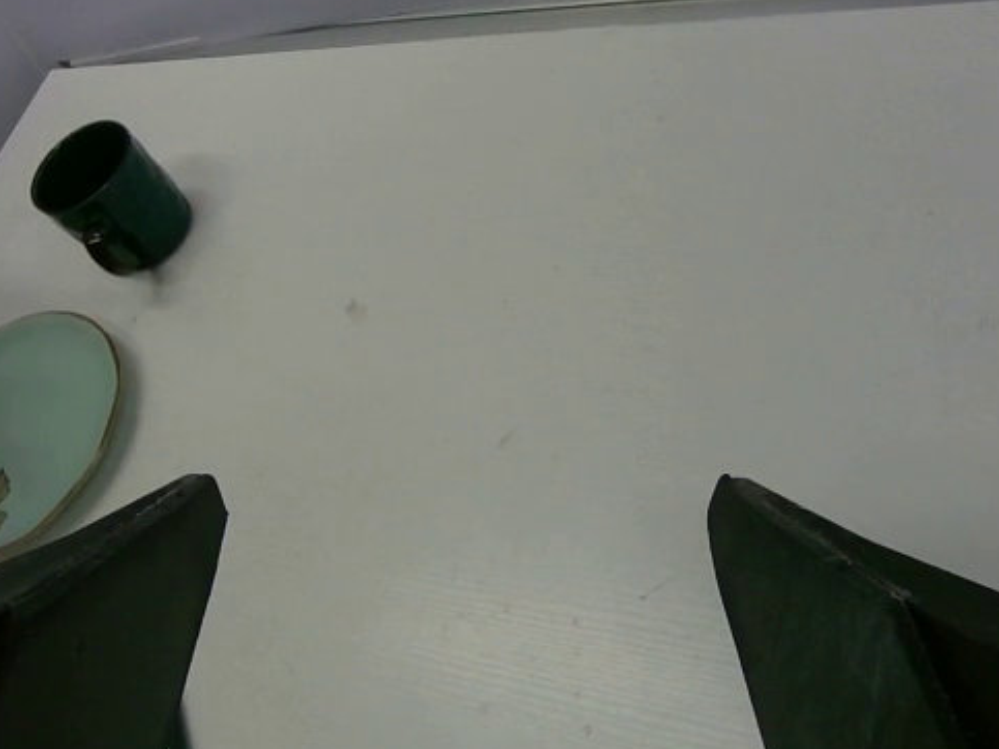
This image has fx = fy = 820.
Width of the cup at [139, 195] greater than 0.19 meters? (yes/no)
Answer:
no
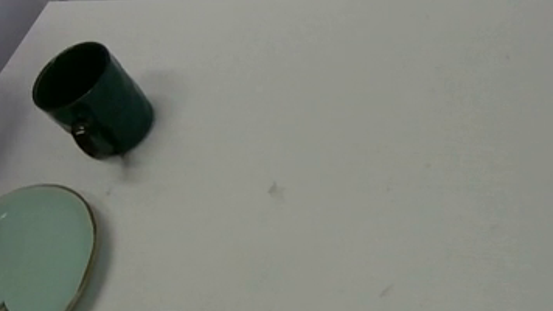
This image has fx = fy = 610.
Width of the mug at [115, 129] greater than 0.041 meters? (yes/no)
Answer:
yes
